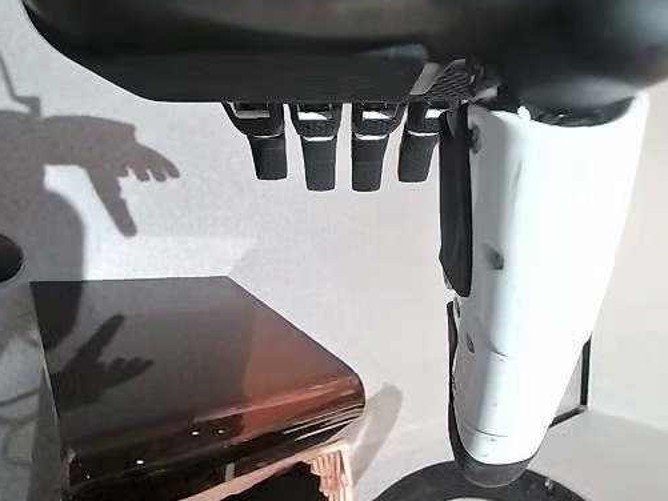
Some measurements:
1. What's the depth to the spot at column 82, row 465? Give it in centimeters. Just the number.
29
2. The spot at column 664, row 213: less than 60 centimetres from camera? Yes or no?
no
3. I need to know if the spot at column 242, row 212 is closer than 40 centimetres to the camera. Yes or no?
no
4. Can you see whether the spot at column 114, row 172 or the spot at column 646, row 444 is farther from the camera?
spot at column 646, row 444
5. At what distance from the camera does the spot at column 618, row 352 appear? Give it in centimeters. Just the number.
158
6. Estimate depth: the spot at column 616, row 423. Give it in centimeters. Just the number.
158
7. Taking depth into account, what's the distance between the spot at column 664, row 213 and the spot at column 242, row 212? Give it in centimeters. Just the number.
138
